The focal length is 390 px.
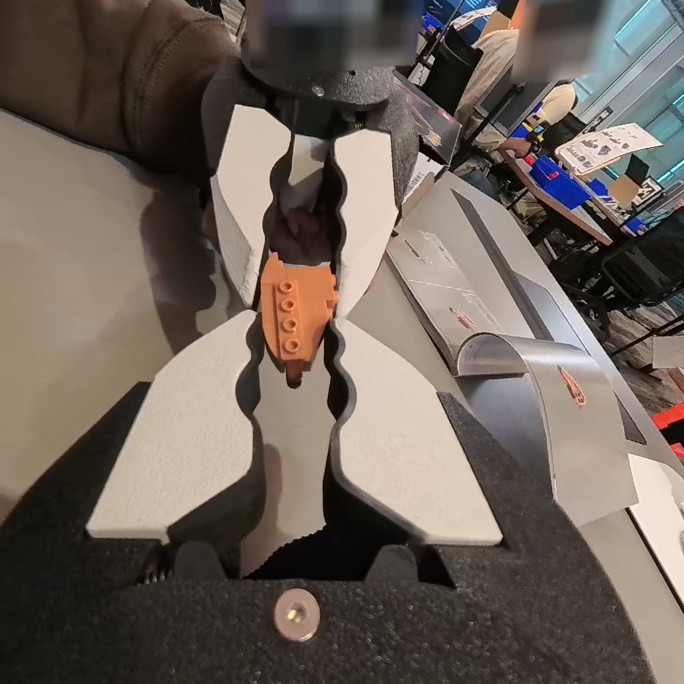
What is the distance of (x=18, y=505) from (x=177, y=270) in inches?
7.15

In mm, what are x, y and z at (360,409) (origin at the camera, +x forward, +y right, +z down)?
(89, 4, 15)

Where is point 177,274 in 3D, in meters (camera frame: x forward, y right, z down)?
(0.219, -0.098, -0.040)

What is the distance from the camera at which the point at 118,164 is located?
244mm

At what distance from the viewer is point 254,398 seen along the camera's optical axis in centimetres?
10.5

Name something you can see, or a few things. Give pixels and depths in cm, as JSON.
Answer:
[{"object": "open instruction booklet", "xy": [485, 308], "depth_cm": 44.4}, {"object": "brown sleeve", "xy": [61, 48], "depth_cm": 20.9}]

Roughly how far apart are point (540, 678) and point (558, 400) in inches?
10.88

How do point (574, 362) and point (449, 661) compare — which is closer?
point (449, 661)

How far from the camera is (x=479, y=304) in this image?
437mm

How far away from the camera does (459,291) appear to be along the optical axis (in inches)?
16.85

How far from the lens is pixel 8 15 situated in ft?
0.638

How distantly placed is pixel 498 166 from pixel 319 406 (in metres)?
4.141

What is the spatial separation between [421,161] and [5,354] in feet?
1.325

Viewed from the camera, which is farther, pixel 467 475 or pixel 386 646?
pixel 467 475

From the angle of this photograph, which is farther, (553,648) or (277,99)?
(277,99)

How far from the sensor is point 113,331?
174 mm

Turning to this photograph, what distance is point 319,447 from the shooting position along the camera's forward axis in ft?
0.681

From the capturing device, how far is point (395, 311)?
0.338 metres
